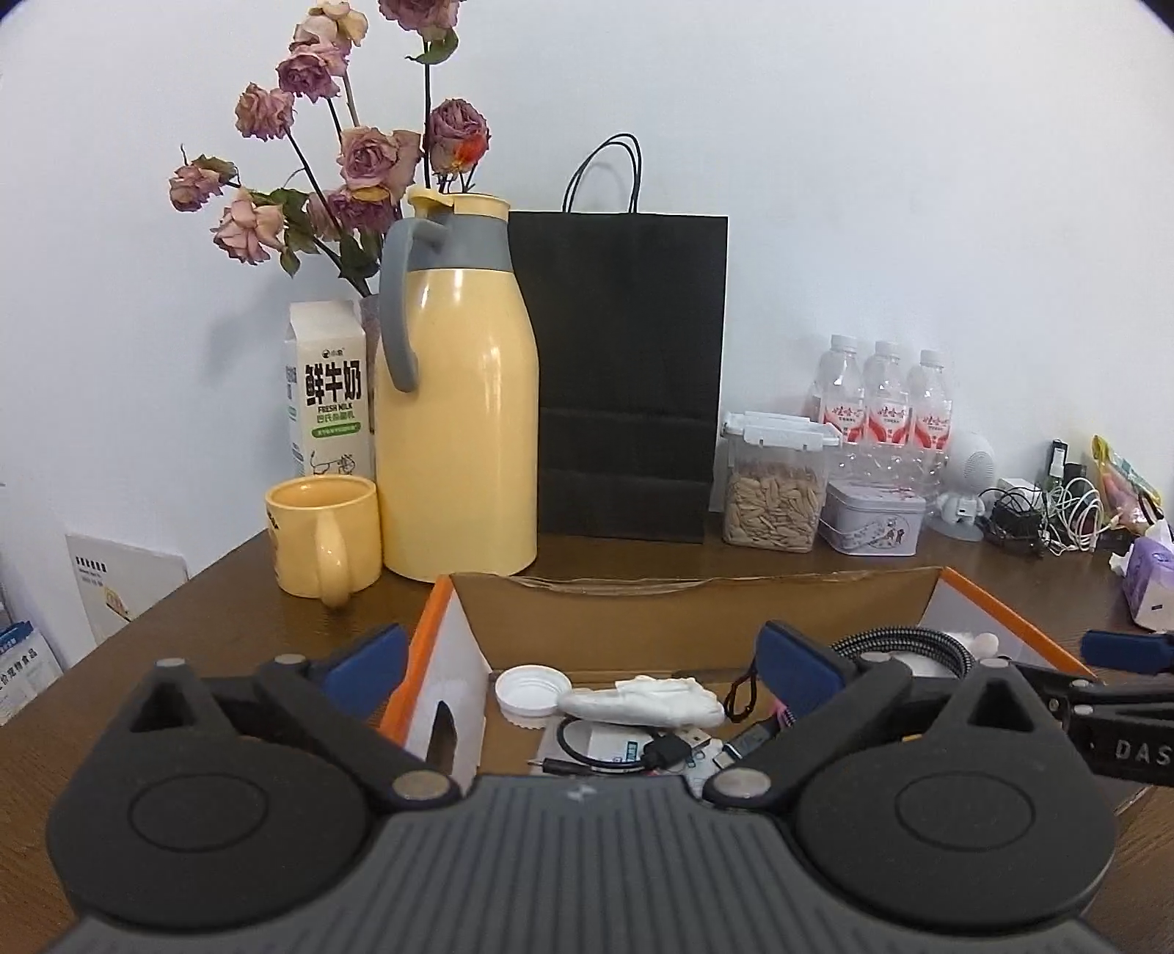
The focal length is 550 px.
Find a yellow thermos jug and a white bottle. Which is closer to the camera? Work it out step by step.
Yellow thermos jug: pixel (458, 356), depth: about 38.7 cm
White bottle: pixel (886, 398), depth: about 57.3 cm
Compare the depths: 38.7 < 57.3
Closer: yellow thermos jug
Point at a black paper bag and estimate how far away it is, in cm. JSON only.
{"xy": [625, 296], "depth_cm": 50.5}
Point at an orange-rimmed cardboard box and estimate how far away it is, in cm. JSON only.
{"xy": [601, 630], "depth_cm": 30.7}
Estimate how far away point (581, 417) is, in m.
0.537
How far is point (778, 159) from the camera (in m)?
0.539
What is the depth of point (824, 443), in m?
0.489
